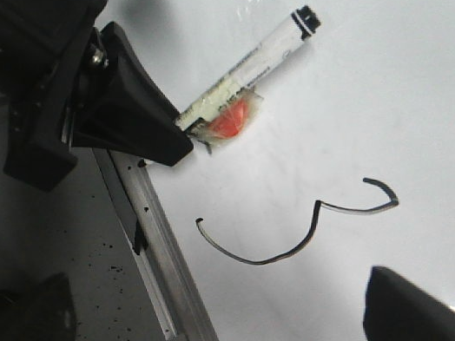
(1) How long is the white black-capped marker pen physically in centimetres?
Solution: 9.4 centimeters or so.
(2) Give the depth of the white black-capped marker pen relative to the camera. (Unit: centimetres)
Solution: Depth: 22.1 centimeters.
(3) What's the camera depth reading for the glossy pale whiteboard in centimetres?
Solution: It's about 22.2 centimeters away.
